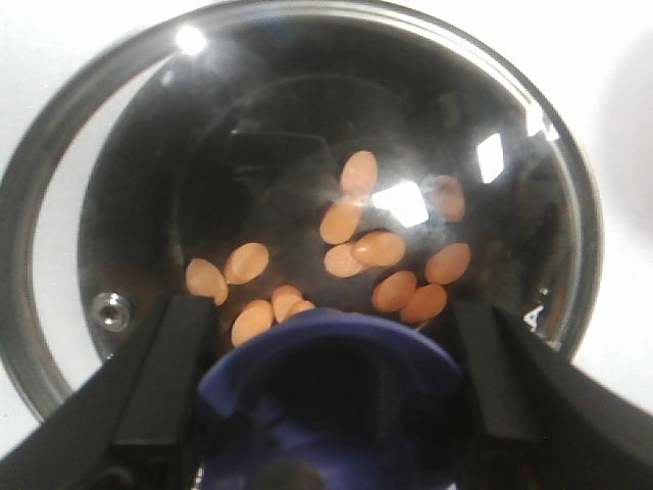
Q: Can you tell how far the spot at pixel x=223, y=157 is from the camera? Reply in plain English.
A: In this image, the depth of the spot at pixel x=223, y=157 is roughly 24.2 centimetres.
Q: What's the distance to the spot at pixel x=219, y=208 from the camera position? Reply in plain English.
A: The spot at pixel x=219, y=208 has a depth from the camera of 24.6 centimetres.
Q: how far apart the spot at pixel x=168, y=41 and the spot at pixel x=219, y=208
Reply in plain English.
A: Taking depth into account, the spot at pixel x=168, y=41 and the spot at pixel x=219, y=208 are 7.9 centimetres apart.
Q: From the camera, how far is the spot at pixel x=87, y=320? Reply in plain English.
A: In camera coordinates, the spot at pixel x=87, y=320 has a depth of 22.2 centimetres.
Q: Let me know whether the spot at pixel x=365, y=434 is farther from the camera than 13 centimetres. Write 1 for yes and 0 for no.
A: 0
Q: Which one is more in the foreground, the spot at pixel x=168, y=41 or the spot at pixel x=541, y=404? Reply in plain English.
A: The nearer to the camera, of the spot at pixel x=168, y=41 and the spot at pixel x=541, y=404, is the spot at pixel x=541, y=404.
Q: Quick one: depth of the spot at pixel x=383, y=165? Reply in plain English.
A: The depth of the spot at pixel x=383, y=165 is 24.7 centimetres.
